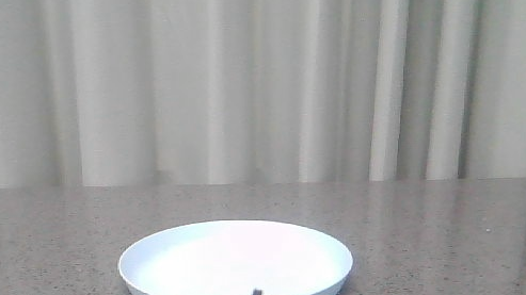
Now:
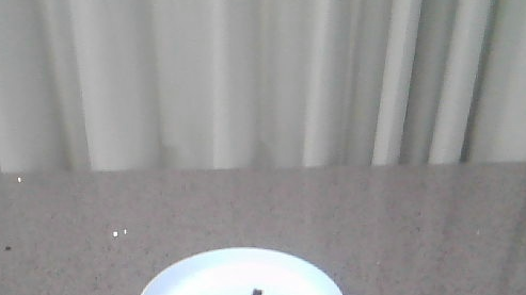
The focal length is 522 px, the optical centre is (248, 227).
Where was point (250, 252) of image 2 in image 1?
[246, 226]
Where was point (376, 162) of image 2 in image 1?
[373, 178]
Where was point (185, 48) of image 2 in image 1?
[181, 63]
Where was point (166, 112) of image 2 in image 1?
[162, 129]
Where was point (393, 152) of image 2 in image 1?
[389, 169]
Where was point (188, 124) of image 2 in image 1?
[183, 140]
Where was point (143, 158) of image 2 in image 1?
[137, 175]
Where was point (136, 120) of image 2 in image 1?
[131, 135]
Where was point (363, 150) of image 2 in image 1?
[359, 169]
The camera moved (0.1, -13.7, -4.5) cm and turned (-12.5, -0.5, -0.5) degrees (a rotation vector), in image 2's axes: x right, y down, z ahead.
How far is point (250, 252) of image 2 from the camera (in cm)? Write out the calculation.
Same point in image 1: (246, 226)
Lens distortion: small
Without the rotation = (246, 226) rotated by (12.5, 0.5, 0.5) degrees = (251, 110)
Shift in y = 110 - 252 = -142 px
Pixels from centre = 110 - 227 = -117 px
Depth = (focal length * move down - pixels from centre * move ahead) / shift = (522 * (-13.7) - (-117) * (-4.5)) / (-142) = (-7151.4 - 526.5) / (-142) = -7677.9 / (-142) = 54.1 cm
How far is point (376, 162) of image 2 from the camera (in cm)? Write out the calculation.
Same point in image 1: (373, 178)
Lens distortion: small
Without the rotation = (373, 178) rotated by (12.5, 0.5, 0.5) degrees = (385, 60)
Shift in y = 60 - 162 = -102 px
Pixels from centre = 60 - 227 = -167 px
Depth = (focal length * move down - pixels from centre * move ahead) / shift = (522 * (-13.7) - (-167) * (-4.5)) / (-102) = (-7151.4 - 751.5) / (-102) = -7902.9 / (-102) = 77.5 cm
